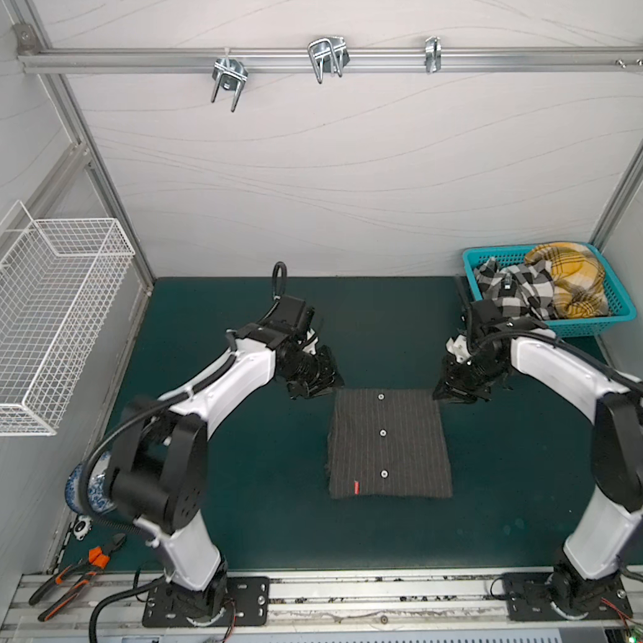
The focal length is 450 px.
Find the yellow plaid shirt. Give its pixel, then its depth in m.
(578, 274), 1.084 m
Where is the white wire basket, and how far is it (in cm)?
(8, 349), 69.7 cm
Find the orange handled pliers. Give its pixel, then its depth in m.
(98, 557), 0.781 m
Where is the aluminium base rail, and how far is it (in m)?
(303, 601), 0.762 m
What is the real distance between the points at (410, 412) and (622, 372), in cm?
56.0
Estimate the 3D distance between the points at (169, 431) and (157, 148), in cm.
71.7
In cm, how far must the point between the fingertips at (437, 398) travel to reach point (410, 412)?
7.3
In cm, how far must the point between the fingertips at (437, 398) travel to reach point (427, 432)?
7.3
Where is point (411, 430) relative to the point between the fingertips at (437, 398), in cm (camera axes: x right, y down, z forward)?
-5.2, 6.5, 0.4
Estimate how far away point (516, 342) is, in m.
0.67
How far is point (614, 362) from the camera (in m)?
1.13
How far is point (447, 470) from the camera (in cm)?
87.1
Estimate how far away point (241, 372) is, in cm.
59.0
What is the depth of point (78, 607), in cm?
75.7
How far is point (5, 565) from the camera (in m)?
0.73
